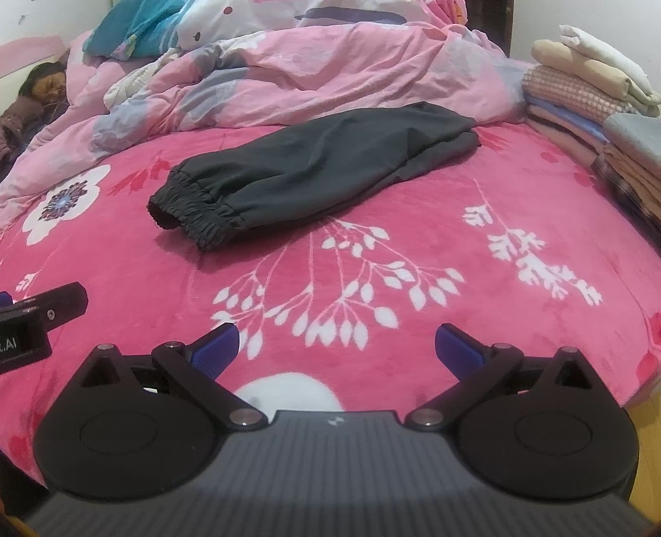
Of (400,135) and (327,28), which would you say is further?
(327,28)

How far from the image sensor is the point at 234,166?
1.009 feet

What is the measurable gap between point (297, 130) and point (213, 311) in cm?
29.9

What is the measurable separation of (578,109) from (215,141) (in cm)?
66.8

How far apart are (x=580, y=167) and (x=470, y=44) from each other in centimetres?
34.6

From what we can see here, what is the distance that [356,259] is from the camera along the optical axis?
283mm

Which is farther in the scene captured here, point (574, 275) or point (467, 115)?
point (467, 115)

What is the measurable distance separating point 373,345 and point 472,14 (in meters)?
2.232

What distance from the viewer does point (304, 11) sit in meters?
0.523

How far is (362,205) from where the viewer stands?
344 millimetres

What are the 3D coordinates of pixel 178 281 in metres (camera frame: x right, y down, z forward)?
(-0.152, 0.020, 0.271)

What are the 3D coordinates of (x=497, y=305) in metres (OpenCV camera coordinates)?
(0.133, 0.038, 0.234)

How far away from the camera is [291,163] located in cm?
36.3

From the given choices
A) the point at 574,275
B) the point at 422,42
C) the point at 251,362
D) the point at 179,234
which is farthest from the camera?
the point at 422,42

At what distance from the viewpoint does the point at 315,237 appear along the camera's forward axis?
0.307 metres

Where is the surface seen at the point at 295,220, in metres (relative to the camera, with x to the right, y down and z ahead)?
(-0.042, -0.039, 0.309)

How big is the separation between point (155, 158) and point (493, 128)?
65.5 centimetres

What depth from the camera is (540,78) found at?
0.449 metres

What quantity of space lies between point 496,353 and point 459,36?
0.685 m

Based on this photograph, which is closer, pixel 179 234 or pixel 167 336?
pixel 167 336

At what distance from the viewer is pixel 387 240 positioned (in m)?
0.299

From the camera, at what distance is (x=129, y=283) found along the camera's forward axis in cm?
27.0

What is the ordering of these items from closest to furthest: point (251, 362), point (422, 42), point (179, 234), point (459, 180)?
point (251, 362)
point (179, 234)
point (459, 180)
point (422, 42)
